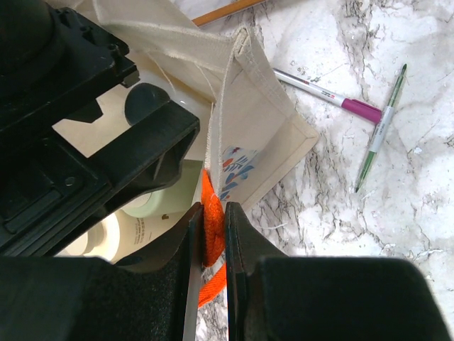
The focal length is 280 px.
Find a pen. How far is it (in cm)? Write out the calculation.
Position in the image: (380, 129)
Opposite edges: (356, 192), (406, 66)
Span in the image = sqrt((406 - 356)^2 + (192 - 66)^2) = 136 px
True span ≈ 13.8 cm
Distance = focal length * true span / span in the image = 280 * 13.8 / 136 = 28.4 cm
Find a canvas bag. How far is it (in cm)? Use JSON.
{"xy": [259, 136], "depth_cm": 25.3}
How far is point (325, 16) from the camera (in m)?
0.320
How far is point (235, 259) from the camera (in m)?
0.079
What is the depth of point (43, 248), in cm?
10.2
